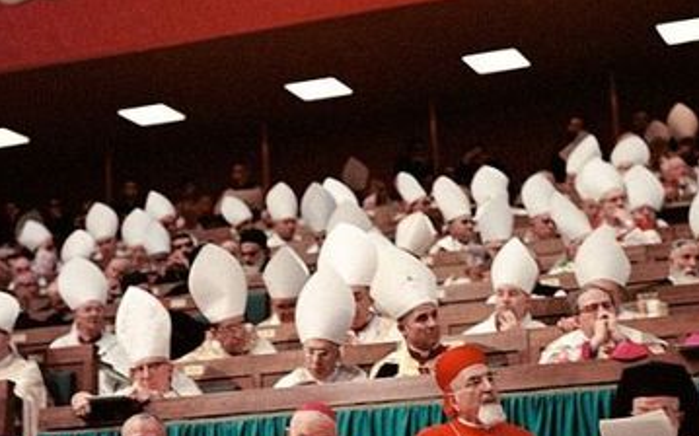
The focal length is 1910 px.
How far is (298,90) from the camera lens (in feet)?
52.0

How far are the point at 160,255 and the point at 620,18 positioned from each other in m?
3.87

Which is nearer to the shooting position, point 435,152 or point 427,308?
point 427,308

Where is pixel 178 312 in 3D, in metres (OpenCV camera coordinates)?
(-0.96, 0.53, 10.70)

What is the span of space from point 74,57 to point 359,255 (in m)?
5.48

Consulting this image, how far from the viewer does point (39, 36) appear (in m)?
14.6

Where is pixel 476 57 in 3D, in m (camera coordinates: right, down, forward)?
(1.01, -1.28, 15.10)

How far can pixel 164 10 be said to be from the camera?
14.2 meters

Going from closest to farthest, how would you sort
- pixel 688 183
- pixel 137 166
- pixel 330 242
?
pixel 330 242 → pixel 688 183 → pixel 137 166

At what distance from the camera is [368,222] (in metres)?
12.6

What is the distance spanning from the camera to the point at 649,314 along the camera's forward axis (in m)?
8.82

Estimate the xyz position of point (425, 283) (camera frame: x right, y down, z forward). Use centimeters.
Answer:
(35, 30, 868)

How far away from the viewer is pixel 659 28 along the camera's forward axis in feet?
47.8

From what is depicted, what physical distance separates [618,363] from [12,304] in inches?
148

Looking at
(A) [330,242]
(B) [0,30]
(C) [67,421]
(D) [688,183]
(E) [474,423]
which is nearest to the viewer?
(E) [474,423]

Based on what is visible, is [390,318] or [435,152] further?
[435,152]

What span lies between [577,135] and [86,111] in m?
4.27

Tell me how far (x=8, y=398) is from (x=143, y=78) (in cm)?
719

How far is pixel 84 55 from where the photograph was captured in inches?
568

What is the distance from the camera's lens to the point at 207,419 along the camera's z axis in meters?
7.93

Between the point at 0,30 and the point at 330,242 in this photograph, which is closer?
the point at 330,242

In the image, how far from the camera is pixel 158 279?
12323 millimetres

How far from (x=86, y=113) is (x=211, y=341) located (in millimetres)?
6990
